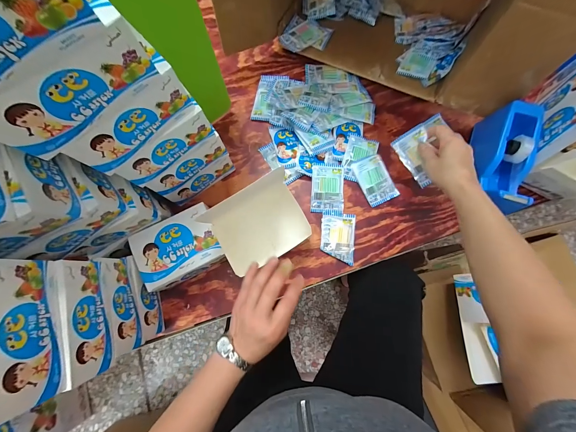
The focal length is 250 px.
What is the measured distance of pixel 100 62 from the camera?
0.209 m

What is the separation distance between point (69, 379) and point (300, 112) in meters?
0.543

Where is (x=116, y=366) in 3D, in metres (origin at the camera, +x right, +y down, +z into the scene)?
(-0.666, 0.584, 0.976)

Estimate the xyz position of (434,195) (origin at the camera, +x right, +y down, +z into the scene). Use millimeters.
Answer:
(299, -41, 511)

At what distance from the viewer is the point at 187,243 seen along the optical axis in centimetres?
42.6

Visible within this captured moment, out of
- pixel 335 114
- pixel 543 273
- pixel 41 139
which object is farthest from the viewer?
pixel 335 114

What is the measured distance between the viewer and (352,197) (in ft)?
1.700

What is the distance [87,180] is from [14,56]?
0.177 metres

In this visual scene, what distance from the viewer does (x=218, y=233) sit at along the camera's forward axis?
1.463 feet

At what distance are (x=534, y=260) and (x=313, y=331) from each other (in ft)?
2.854

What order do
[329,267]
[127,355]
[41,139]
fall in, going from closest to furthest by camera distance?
[41,139]
[329,267]
[127,355]

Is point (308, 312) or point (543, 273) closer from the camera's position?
point (543, 273)

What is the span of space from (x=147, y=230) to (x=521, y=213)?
147.6 cm

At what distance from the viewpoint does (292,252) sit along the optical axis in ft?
1.633

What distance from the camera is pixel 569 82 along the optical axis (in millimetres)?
467

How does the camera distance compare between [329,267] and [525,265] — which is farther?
[329,267]

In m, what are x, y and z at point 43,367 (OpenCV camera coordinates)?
(-0.236, 0.146, 0.243)

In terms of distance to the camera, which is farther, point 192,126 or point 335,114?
point 335,114

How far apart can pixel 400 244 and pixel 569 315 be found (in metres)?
0.255

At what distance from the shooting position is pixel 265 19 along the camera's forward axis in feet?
1.718

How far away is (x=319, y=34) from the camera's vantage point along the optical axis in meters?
0.579

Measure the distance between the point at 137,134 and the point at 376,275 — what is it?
44.3 cm

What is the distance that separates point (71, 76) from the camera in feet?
0.663
